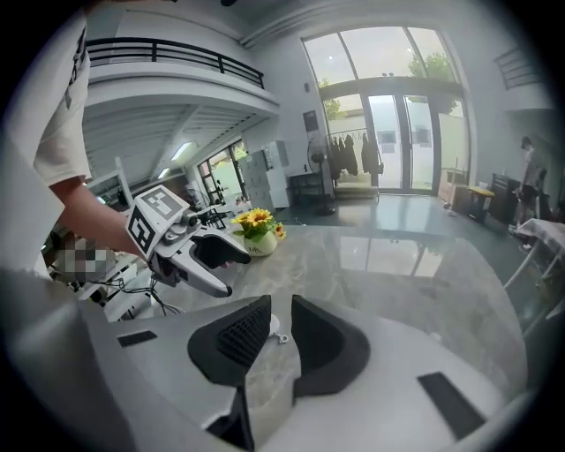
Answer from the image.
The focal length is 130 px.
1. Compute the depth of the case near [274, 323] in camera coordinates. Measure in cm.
Around 26.2 cm.
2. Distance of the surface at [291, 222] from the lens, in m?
Around 2.627 m.
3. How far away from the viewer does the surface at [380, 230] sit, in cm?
Around 46.3 cm.
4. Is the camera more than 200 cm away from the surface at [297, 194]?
Yes.
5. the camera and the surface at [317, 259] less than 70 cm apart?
Yes.
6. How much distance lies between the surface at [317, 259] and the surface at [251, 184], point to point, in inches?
Around 146.3 in.
